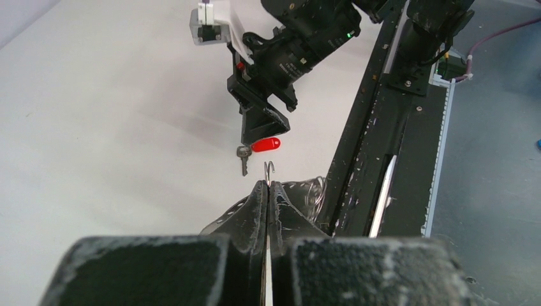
- Pixel (501, 48) is how far from the camera in cm? A rough figure will do. Don't use digits.
- fifty-five centimetres
- Does pixel (452, 174) lie farther from the camera than pixel (349, 61)? Answer yes or no.
- no
- What's the distance from my viewpoint to pixel (527, 139) in cm? A rough figure will do. Don't use digits.
- forty-six centimetres
- Find the distance between pixel (508, 178) and the camera. In cm, please. A rough figure will do. Don't use digits.
- forty-two centimetres
- Please tell me the depth of pixel (42, 213) as seen from the camera. In cm, please. A rough figure will do. Don't use digits.
- forty-one centimetres
- Depth reading at pixel (379, 140) in cm? A rough figure will do. Don't use digits.
- forty-six centimetres
- Distance from pixel (452, 174) to pixel (42, 213) in cm? A rough figure will do. Don't use digits.
- sixty-three centimetres
